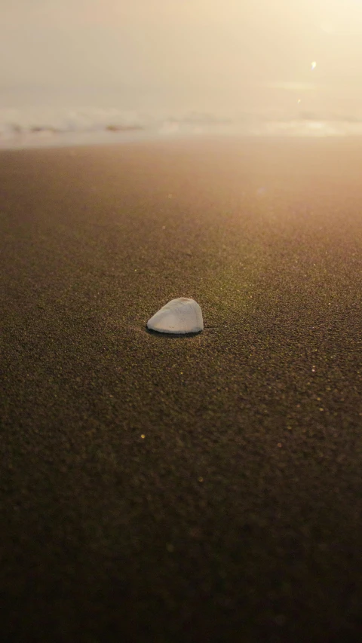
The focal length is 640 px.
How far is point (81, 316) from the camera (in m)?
0.45
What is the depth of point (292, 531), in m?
0.29
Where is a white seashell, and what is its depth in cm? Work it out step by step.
Location: (178, 317)
Edge pixels: (147, 322), (201, 313)
Size in pixels = sqrt((201 - 147)**2 + (322 - 313)**2) = 55 px
Actual size ~ 3.7 cm
Distance = focal length * actual size / size in pixels = 640 * 3.7 / 55 = 43.1 cm
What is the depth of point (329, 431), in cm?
34.0
